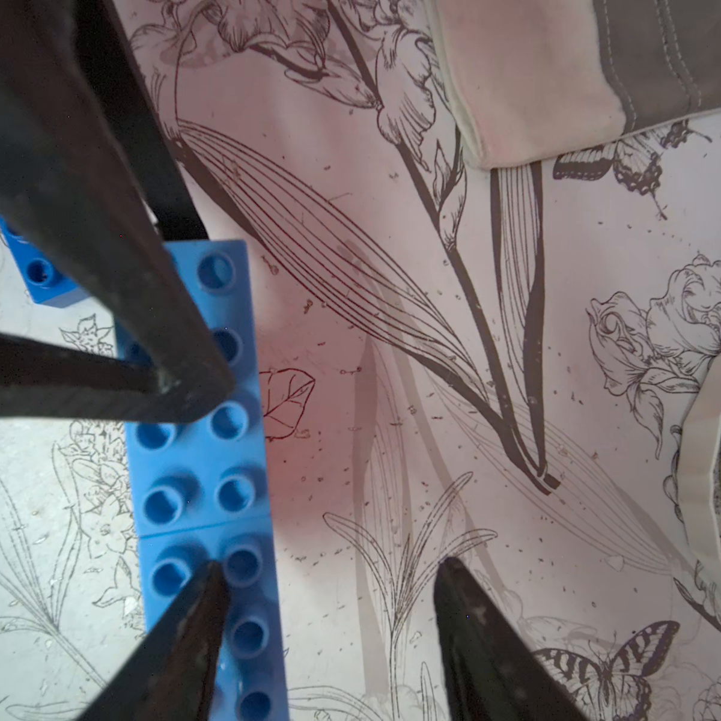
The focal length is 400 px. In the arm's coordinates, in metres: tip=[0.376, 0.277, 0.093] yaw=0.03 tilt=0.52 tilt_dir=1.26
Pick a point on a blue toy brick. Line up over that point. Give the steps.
Blue toy brick: pixel (54, 291)
Where the gripper would land: (297, 481)
Error right in the image ≈ -0.089 m
Error up in the image ≈ 0.072 m
Image right, in the arm's axes = (cos(yaw), sin(yaw)) = (cos(0.03), sin(0.03)) = (1.000, 0.030)
Image up, in the arm's axes = (-sin(yaw), cos(yaw)) = (-0.030, 1.000)
Move = error right × image right + error up × image up = -0.089 × (1.000, 0.030) + 0.072 × (-0.030, 1.000) = (-0.091, 0.069) m
New position = tip + move = (0.376, 0.277) + (-0.091, 0.069) = (0.285, 0.346) m
Length of the move = √((-0.091)² + 0.069²) = 0.114 m
Lined up to begin with (within 0.02 m)? 0.114 ≥ 0.02, so no
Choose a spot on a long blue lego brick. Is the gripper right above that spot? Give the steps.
Long blue lego brick: pixel (198, 476)
Where the gripper would land: (297, 481)
Error right in the image ≈ -0.031 m
Error up in the image ≈ 0.024 m
Image right, in the arm's axes = (cos(yaw), sin(yaw)) = (cos(0.03), sin(0.03)) = (1.000, 0.030)
Image up, in the arm's axes = (-sin(yaw), cos(yaw)) = (-0.030, 1.000)
Move = error right × image right + error up × image up = -0.031 × (1.000, 0.030) + 0.024 × (-0.030, 1.000) = (-0.032, 0.023) m
New position = tip + move = (0.376, 0.277) + (-0.032, 0.023) = (0.344, 0.300) m
Length of the move = √((-0.032)² + 0.023²) = 0.039 m
Lined up (within 0.02 m)? 0.039 ≥ 0.02, so no
